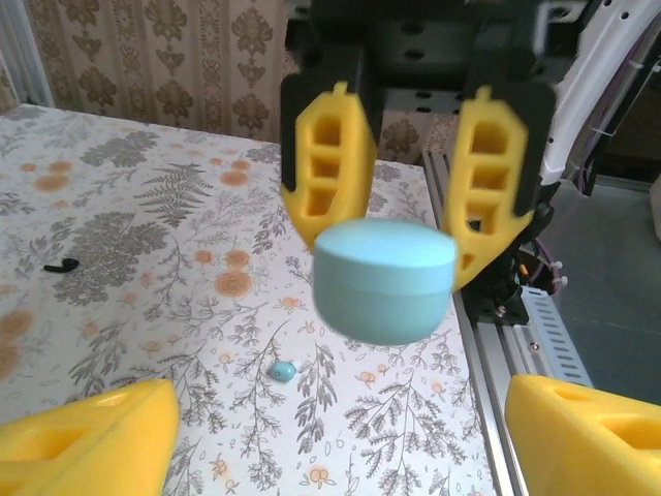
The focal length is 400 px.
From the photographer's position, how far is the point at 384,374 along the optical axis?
15.21 inches

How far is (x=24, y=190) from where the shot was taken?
20.20 inches

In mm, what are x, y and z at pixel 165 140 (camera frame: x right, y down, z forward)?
(-278, -180, 662)

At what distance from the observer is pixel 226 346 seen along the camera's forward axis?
0.384 meters

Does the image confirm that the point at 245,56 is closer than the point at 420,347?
No

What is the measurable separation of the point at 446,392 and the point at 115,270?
36.7cm

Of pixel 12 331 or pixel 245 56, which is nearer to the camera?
pixel 12 331

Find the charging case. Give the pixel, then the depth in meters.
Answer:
[384, 280], 0.096 meters

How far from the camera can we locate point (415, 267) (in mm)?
96

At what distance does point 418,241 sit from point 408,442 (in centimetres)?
28.4

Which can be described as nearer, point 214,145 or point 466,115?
point 466,115

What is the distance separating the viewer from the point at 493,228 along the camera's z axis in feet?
0.415

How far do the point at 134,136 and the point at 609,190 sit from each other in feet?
2.827

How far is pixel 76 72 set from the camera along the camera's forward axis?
717 millimetres

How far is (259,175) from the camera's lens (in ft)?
2.038

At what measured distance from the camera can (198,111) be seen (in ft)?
2.452

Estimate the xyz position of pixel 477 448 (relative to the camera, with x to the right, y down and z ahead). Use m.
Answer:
(0.124, 0.172, 0.343)

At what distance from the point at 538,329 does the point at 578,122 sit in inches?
8.97
